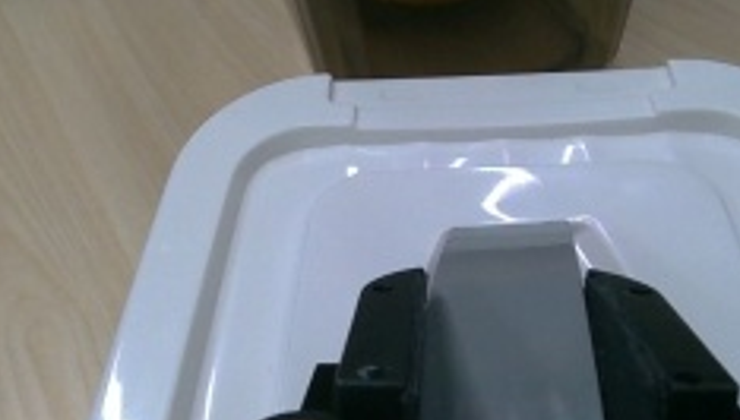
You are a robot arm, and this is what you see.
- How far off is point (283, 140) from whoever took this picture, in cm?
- Approx. 18cm.
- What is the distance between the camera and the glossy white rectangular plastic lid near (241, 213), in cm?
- Approx. 17cm.
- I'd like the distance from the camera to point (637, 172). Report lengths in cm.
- Approx. 17cm.
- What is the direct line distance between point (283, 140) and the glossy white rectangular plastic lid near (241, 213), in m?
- Approx. 0.02m.
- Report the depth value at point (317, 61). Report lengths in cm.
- Approx. 27cm.
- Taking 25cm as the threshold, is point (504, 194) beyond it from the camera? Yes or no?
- No.
